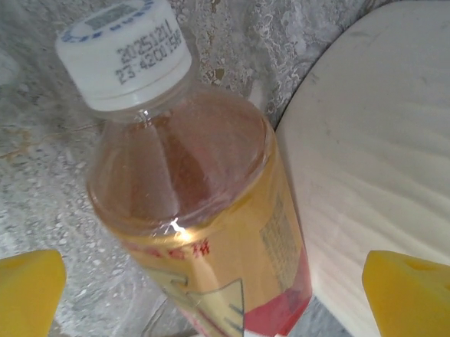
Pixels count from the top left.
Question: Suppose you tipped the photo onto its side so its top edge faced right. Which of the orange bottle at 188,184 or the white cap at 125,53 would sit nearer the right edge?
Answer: the white cap

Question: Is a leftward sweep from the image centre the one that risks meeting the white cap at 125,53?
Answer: yes

